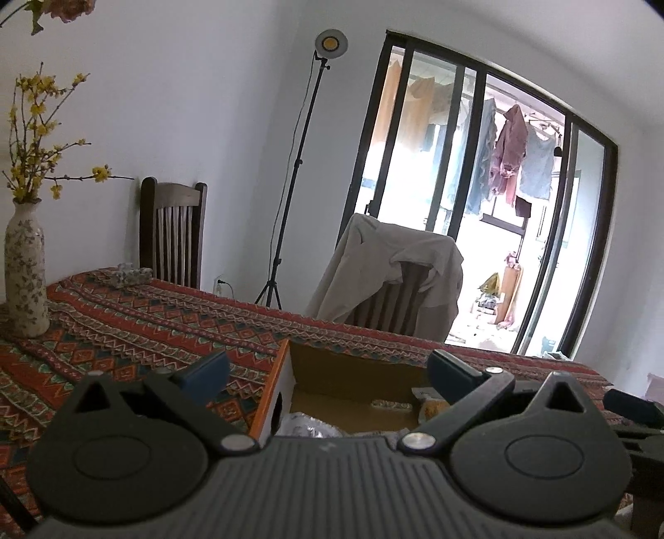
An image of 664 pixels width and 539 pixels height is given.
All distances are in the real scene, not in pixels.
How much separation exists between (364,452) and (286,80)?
2.084m

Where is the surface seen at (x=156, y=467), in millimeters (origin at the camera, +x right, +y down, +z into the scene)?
(-33, 37, 45)

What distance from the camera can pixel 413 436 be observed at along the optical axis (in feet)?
0.201

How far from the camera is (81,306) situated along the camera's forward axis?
416 millimetres

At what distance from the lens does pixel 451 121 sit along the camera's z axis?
1.879 meters

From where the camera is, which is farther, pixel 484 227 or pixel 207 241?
pixel 484 227

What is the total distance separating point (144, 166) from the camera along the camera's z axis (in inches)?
27.21

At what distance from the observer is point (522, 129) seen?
2279mm

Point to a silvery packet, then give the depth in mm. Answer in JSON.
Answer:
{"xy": [309, 427], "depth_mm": 263}

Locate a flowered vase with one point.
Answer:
(26, 270)

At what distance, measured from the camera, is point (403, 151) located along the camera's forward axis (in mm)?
1972

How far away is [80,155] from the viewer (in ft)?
1.442

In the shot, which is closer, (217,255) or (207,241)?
(207,241)

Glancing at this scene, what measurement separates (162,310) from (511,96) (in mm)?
3176

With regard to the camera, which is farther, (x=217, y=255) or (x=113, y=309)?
(x=217, y=255)

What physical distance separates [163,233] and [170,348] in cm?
55.9

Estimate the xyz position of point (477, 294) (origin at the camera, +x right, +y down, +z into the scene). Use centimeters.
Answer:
(188.4, 24.1, 365.8)

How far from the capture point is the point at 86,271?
0.554 meters

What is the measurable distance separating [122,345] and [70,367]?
0.098 metres
